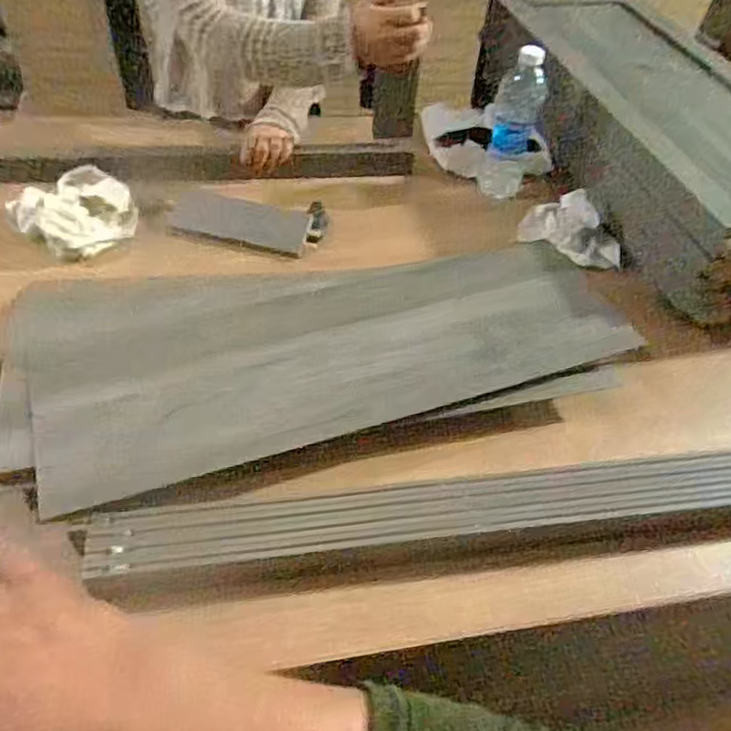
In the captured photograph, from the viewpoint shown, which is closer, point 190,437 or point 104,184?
point 190,437

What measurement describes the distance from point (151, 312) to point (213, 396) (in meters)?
0.153

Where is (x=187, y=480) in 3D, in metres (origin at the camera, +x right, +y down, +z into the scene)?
(-0.165, 0.106, 0.573)

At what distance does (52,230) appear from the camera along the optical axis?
32.40 inches

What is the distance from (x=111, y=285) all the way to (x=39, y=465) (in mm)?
260

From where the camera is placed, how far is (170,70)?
3.595ft

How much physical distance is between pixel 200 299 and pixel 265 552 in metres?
0.320

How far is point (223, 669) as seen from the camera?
23.2 cm

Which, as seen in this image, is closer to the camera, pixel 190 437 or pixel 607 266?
pixel 190 437

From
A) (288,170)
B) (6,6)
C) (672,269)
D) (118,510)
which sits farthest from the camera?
(6,6)

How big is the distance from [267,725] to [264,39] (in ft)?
3.011

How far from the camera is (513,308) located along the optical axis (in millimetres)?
741

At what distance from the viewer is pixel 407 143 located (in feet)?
3.390

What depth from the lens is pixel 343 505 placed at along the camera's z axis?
2.022 feet

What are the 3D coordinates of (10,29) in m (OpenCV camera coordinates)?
(-1.206, -1.141, 2.107)

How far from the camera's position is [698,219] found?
78.6 cm

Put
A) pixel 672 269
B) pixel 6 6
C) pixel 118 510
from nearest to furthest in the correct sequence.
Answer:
1. pixel 118 510
2. pixel 672 269
3. pixel 6 6

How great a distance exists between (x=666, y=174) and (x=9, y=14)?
2.259m

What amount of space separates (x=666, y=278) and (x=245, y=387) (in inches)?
22.61

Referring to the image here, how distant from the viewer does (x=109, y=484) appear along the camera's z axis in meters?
0.562

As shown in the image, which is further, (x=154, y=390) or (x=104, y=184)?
(x=104, y=184)

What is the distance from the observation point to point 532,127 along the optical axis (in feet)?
3.148

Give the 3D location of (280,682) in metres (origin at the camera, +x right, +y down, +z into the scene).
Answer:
(-0.033, 0.121, 0.237)
